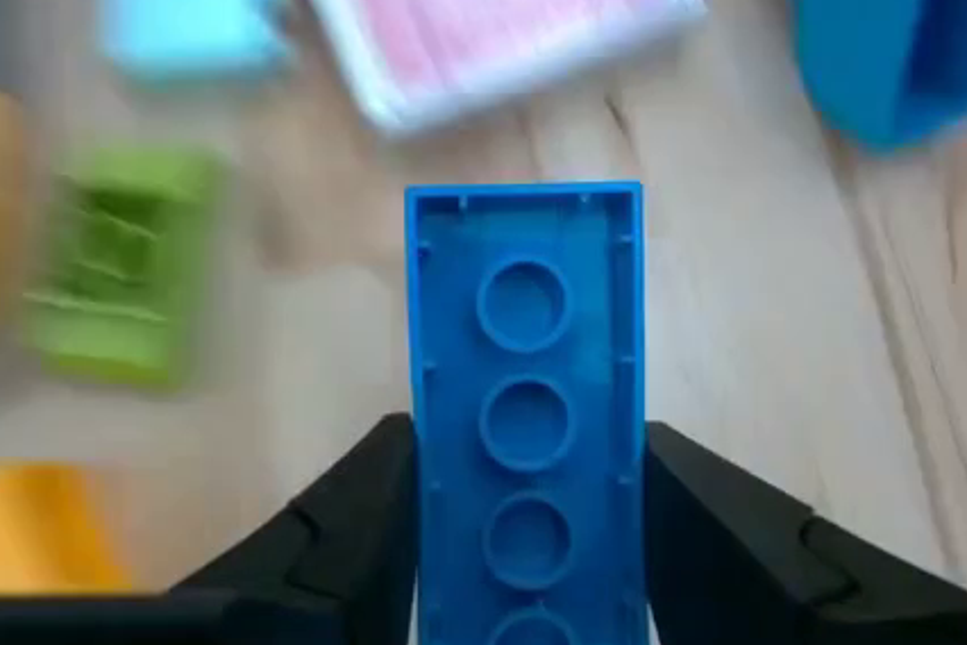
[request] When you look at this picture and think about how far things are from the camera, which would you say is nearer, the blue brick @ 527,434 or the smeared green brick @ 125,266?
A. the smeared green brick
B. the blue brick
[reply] B
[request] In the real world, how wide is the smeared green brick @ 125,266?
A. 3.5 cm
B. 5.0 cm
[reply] A
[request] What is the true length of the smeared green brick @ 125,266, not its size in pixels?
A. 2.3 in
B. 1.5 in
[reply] A
